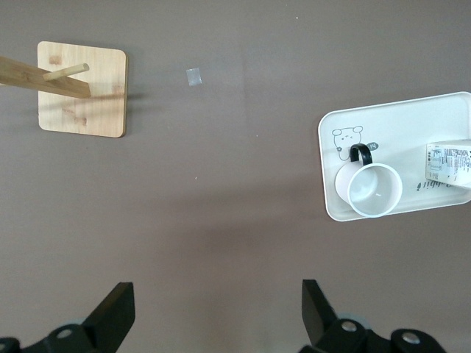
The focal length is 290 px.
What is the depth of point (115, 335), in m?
0.127
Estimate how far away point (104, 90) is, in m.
0.524
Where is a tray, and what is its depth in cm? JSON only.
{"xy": [400, 121], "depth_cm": 54.5}
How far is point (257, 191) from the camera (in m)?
0.568
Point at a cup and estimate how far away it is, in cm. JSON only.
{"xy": [373, 191], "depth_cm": 56.9}
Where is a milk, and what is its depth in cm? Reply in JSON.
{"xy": [447, 164], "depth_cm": 50.7}
